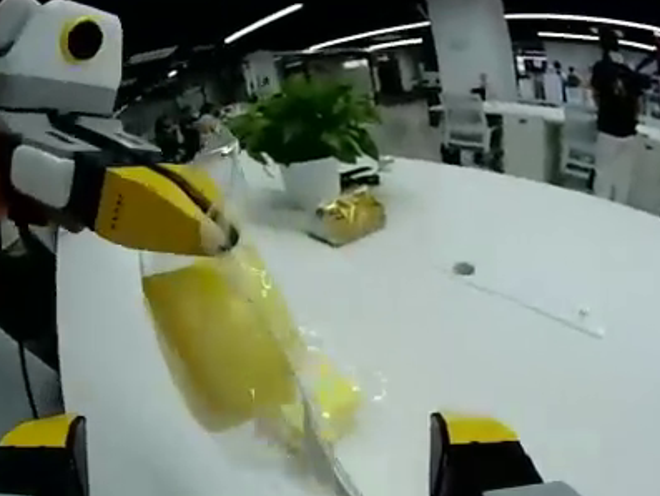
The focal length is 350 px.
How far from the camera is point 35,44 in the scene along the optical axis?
103 millimetres

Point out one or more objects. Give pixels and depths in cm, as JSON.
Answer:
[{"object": "hanging yellow block", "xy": [213, 343], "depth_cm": 11.6}]

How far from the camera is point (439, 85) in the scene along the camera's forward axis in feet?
16.461

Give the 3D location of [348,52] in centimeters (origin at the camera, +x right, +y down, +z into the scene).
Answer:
(43.9, -319.2, 515.2)

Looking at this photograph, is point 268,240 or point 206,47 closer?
point 268,240

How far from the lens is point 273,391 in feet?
0.383

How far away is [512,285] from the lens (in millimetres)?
490

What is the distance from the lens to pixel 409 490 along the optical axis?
0.242m

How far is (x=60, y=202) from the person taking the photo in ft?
0.347

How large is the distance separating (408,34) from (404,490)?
608.6cm

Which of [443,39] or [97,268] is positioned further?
[443,39]

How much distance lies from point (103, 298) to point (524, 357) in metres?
0.724

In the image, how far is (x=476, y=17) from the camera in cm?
429.3

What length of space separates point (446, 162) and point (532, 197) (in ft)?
9.301

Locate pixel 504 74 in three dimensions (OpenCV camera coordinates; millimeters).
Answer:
(2828, -2640, 4479)

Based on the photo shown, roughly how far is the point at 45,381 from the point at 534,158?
333.9cm

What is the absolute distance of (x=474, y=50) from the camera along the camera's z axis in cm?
454.2

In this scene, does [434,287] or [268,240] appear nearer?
[434,287]
